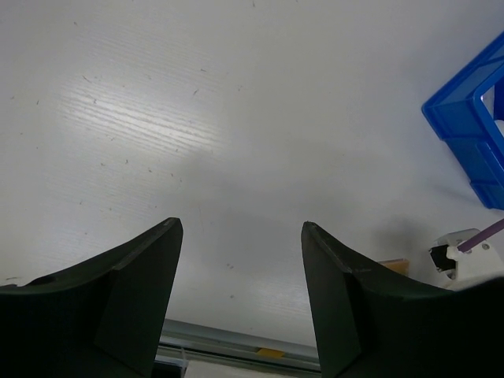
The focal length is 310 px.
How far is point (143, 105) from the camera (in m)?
0.342
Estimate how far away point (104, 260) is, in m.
0.093
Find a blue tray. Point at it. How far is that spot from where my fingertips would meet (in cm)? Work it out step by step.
Where the fingertips would meet: pixel (239, 226), depth ≈ 14.9 cm
Blue tray: pixel (453, 127), depth ≈ 38.0 cm
Ahead = object depth − fingertip depth = 38.0 − 14.9 = 23.1 cm
Right of the fingertips ≈ 25.6 cm
Down from the fingertips ≈ -9.7 cm
Straight-line distance = √(ahead² + right² + down²) = √(23.1² + 25.6² + (-9.7)²) = 35.8 cm
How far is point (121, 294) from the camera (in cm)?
8.5
